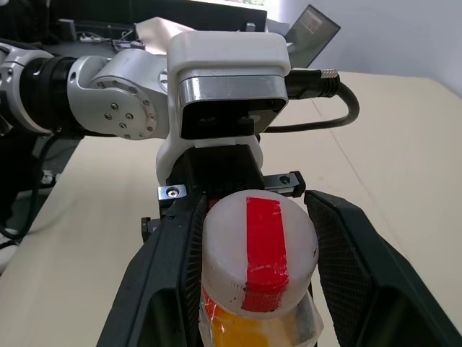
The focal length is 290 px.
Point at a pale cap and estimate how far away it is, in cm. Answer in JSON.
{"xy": [258, 246], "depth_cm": 7.9}
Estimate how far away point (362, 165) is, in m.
0.419
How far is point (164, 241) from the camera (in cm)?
6.8
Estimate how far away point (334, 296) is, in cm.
7.6
